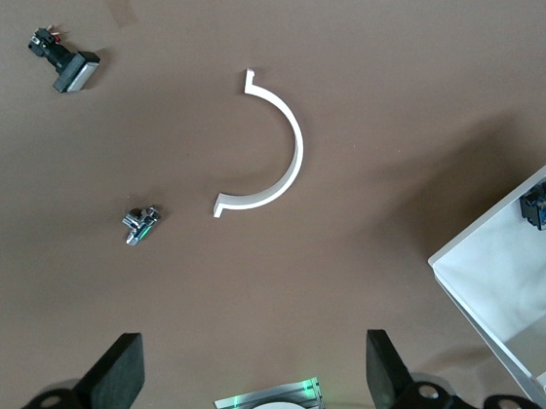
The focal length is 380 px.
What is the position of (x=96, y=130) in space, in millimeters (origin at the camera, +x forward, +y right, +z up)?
(458, -214, 89)

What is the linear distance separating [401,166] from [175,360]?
1.568 feet

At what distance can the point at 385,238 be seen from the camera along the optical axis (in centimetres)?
56.2

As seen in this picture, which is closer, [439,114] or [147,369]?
[439,114]

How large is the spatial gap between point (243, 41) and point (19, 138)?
292mm

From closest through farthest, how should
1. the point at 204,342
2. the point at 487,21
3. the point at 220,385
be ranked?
the point at 487,21
the point at 204,342
the point at 220,385

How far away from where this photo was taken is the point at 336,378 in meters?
0.689

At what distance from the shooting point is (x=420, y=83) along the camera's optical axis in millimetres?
463

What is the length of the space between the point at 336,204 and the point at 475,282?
219 mm

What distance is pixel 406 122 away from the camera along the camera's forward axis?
1.588ft

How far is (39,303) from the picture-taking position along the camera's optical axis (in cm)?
56.2

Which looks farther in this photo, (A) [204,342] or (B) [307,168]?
(A) [204,342]

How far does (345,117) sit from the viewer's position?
475 mm

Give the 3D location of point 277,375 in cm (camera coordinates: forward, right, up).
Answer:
(67.3, 0.8, -30.3)

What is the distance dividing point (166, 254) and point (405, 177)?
13.91 inches

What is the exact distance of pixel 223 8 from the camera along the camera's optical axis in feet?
1.345

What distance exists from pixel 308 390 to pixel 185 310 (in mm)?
288

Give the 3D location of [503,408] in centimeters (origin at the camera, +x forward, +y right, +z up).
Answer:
(9.4, 5.8, -5.1)

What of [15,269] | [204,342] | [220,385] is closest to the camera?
[15,269]

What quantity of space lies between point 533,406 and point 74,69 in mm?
457

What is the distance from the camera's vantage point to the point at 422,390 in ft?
0.343

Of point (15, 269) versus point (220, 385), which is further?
point (220, 385)

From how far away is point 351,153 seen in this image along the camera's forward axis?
0.497 metres
